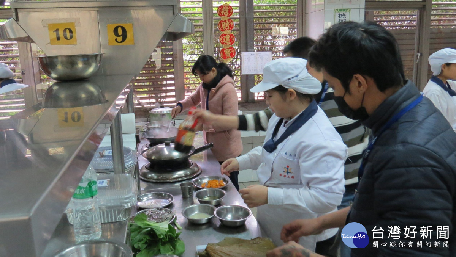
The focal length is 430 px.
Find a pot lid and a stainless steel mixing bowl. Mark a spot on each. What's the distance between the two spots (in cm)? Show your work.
Pot lid: pixel (163, 152), depth: about 276.4 cm
Stainless steel mixing bowl: pixel (70, 66), depth: about 163.8 cm
Gap across the image: about 43.6 cm
Depth gap = 276.4 - 163.8 = 112.6 cm
Distance = sqrt(gap across the image^2 + depth gap^2) = sqrt(43.6^2 + 112.6^2) = 120.7 cm
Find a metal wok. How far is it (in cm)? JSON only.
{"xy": [170, 154], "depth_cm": 274.5}
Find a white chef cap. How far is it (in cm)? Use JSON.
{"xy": [287, 76], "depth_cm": 196.5}
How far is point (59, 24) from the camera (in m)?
1.965
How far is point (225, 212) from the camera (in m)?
2.206
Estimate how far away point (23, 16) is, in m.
1.929
